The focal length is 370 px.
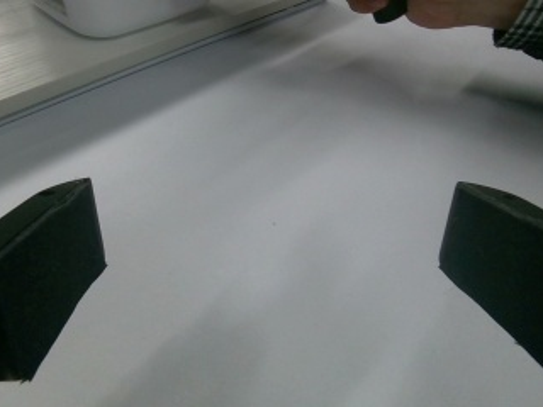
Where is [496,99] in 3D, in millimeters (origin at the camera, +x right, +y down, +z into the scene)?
(164, -76, 279)

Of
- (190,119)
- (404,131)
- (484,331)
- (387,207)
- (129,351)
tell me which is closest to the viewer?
(129,351)

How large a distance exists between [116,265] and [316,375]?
0.091 metres

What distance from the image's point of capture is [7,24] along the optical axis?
23.4cm

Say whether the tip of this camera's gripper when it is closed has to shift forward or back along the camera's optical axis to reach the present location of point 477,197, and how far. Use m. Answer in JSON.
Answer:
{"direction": "back", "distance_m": 0.026}

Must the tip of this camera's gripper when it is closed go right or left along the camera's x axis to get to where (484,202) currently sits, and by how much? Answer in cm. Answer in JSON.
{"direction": "right", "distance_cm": 4.5}

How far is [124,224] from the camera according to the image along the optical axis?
0.537 feet

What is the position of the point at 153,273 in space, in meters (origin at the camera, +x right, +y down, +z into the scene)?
(-0.049, 0.029, 0.150)

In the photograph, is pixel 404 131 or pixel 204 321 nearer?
pixel 204 321

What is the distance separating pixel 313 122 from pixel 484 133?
115mm

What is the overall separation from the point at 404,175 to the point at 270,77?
11.6 cm

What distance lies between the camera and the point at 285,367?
0.134 meters

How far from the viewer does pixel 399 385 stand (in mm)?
136

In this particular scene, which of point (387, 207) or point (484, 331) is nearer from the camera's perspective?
point (484, 331)

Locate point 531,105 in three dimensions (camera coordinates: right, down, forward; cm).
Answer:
(18.9, -7.1, 28.0)

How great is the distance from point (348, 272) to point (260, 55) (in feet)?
0.612

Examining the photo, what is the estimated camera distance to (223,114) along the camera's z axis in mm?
226

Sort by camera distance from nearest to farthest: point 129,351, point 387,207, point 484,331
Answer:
point 129,351, point 484,331, point 387,207

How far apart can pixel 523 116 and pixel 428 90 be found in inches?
2.61

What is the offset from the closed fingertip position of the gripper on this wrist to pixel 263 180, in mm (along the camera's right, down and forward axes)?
(-6, -14, 82)

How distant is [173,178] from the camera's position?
0.186 meters

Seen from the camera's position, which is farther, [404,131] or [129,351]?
[404,131]

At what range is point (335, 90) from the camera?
0.258 metres

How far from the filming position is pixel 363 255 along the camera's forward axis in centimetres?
17.2

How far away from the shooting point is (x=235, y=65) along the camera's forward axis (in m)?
0.264

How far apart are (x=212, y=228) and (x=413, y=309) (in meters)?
0.093

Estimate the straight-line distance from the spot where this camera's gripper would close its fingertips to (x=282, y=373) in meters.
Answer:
0.063
